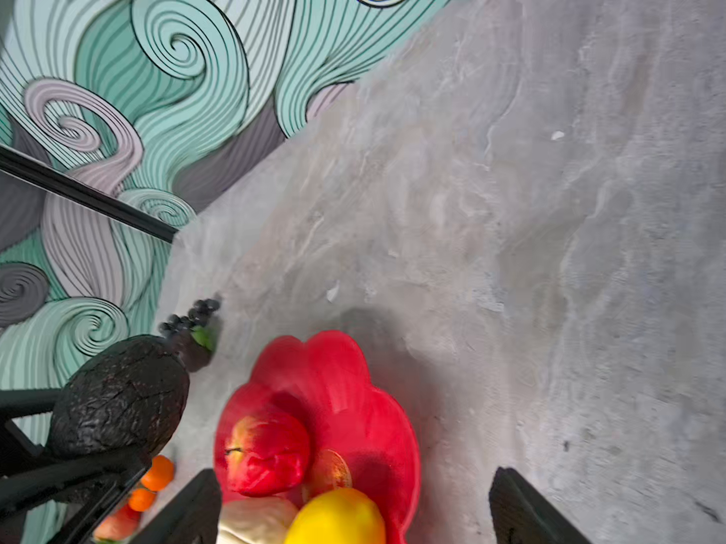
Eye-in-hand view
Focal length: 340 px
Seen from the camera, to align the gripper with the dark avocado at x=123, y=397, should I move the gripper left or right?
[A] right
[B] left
[B]

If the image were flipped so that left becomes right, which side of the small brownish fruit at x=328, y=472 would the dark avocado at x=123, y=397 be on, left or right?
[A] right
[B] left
[A]

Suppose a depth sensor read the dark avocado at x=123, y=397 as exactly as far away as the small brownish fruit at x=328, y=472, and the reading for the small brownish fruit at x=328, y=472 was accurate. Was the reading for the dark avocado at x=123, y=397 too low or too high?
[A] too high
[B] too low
[A]

